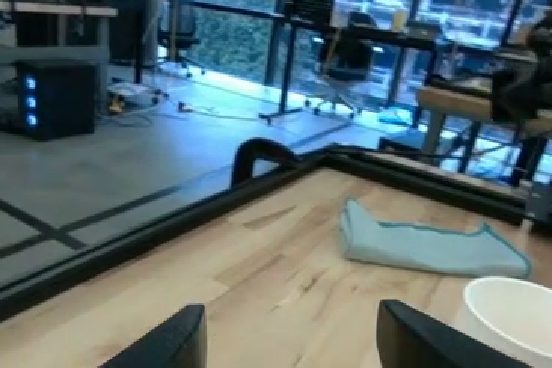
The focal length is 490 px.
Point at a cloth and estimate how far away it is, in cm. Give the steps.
Location: (388, 243)
Opposite edges: (342, 227), (530, 262)
Size in the image = √((530 − 342)² + (262 − 227)²) = 191 px
True size ≈ 21.2 cm
Distance = focal length × true size ÷ size in the image = 490 × 21.2 ÷ 191 = 54.4 cm
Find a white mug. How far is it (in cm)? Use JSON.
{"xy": [536, 325], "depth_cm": 30.7}
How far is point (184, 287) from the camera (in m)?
0.43
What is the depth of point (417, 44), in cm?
341.8
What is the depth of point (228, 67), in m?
4.99
